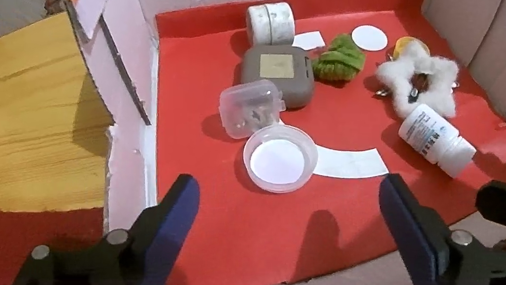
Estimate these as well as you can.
### Would the right arm have the shorter reach to the white paper slip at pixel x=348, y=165, if arms stood at the photo's left and right edges?
yes

### Which half, bottom or top, does the green pom-pom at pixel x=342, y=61 occupy after the frame is given a three-quarter turn anticlockwise?
bottom

### If motion from the tape roll's position to the white paper slip's position continued one more equal step, would it end up to the right or left of the white paper slip?
right

### If this picture were projected onto a translucent screen, which side would the cut-down cardboard box at pixel x=487, y=4 be on for someone watching from behind it: left or right?
left

### Should someone behind the camera, looking the same way, grab the green pom-pom with their right or left hand if they want to reach across their body?
left

